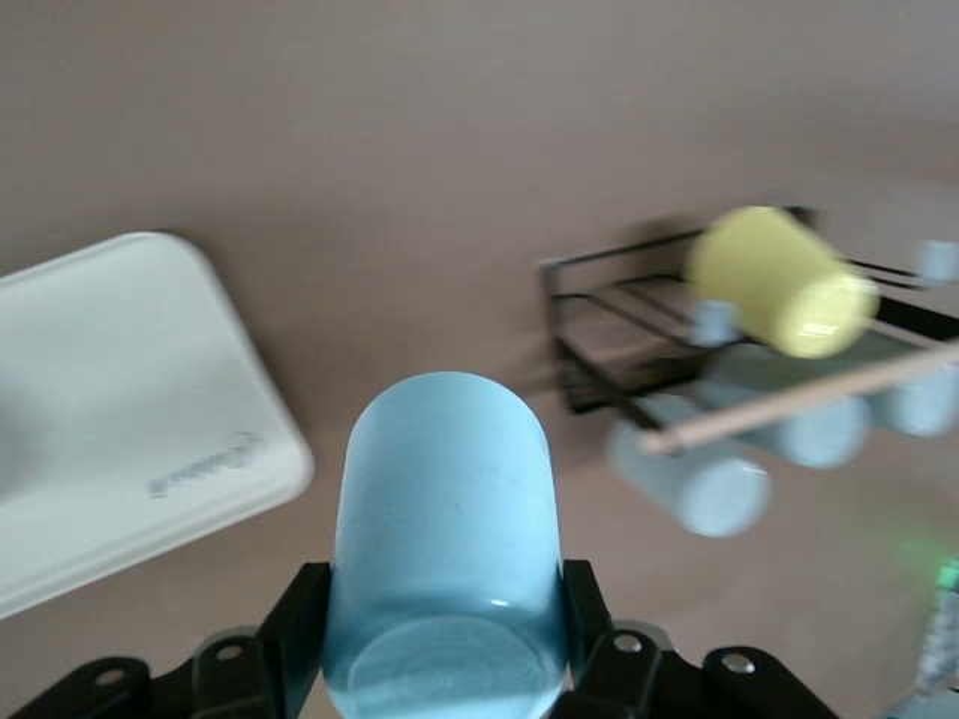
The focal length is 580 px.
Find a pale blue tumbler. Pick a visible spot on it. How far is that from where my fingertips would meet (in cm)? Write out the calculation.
Where the fingertips would meet: pixel (447, 585), depth ≈ 16.4 cm
Pale blue tumbler: pixel (444, 620), depth ≈ 11.6 cm
Forward = object depth − fingertip depth = 11.6 − 16.4 = -4.8 cm
Right of the fingertips ≈ 0.2 cm
Down from the fingertips ≈ -1.1 cm
Straight-line distance = √(forward² + right² + down²) = √((-4.8)² + 0.2² + (-1.1)²) = 4.9 cm
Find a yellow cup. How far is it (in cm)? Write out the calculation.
Position in the image: (803, 300)
Edge pixels: (709, 227), (854, 340)
Size in pixels = √((854 − 709)² + (340 − 227)²) = 184 px
Real size ≈ 11.1 cm
Distance from the camera = focal length × real size / size in pixels = 580 × 11.1 / 184 = 35.0 cm
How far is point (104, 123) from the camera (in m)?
0.34
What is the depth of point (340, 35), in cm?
35.8
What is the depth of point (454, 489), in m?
0.14
